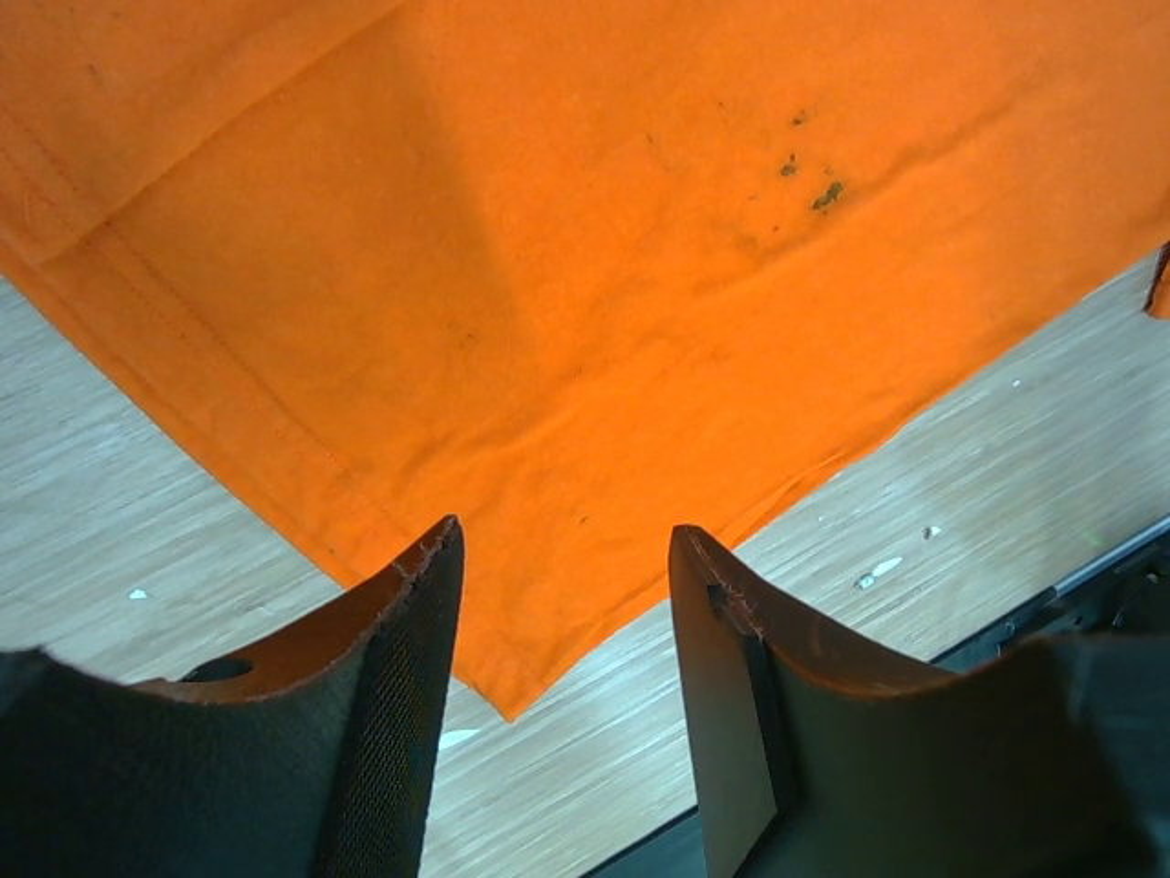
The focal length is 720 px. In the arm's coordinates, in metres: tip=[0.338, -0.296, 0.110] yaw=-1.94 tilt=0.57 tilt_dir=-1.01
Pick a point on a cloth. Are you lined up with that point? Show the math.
Cloth: pixel (574, 275)
Where the gripper would land: (467, 386)
Offset right in the picture ≈ 0.035 m
Offset up in the picture ≈ 0.033 m
Picture right, in the arm's axes = (cos(yaw), sin(yaw)) = (cos(-1.94), sin(-1.94)) = (-0.361, -0.933)
Picture up, in the arm's axes = (-sin(yaw), cos(yaw)) = (0.933, -0.361)
Move = offset right * picture right + offset up * picture up = 0.035 * (-0.361, -0.933) + 0.033 * (0.933, -0.361) = (0.018, -0.045) m
New position = tip + move = (0.338, -0.296) + (0.018, -0.045) = (0.356, -0.341) m
Length of the move = sqrt(0.018^2 + (-0.045)^2) = 0.048 m
Lined up (within 0.02 m)? 0.048 >= 0.02, so no
